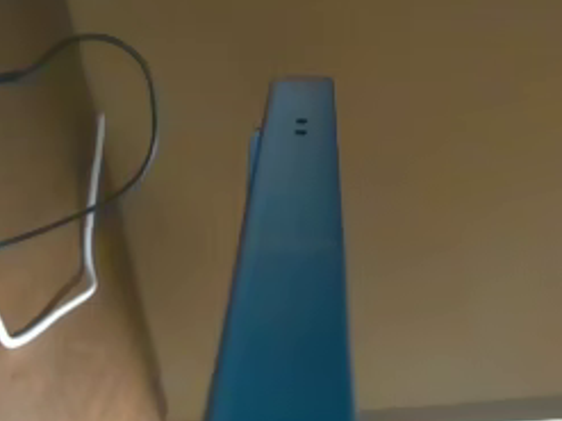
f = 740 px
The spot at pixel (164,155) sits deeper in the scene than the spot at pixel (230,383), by 870 millimetres.
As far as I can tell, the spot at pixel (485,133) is 889 millimetres from the camera.
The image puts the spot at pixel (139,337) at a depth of 985 millimetres.
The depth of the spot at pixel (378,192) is 930 millimetres.
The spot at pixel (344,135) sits 912 millimetres from the camera.
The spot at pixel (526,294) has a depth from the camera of 950 millimetres.
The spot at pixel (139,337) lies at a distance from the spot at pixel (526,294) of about 509 millimetres.
